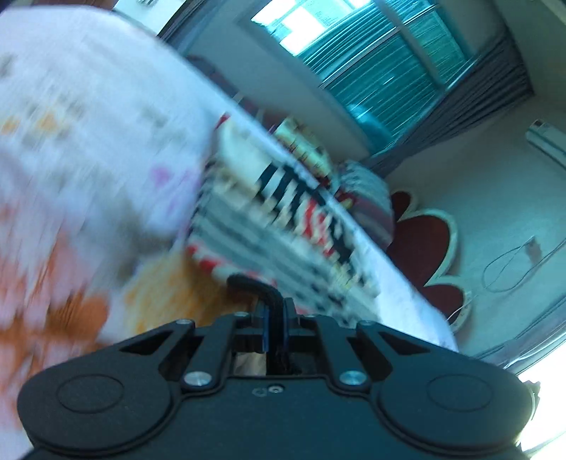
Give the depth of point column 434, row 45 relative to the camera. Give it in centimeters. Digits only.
143
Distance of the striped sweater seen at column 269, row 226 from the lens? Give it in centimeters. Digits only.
38
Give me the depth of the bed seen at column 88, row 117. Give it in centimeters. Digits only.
21
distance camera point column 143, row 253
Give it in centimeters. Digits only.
20
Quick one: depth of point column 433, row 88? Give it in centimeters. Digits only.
171
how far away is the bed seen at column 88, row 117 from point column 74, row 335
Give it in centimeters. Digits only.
23
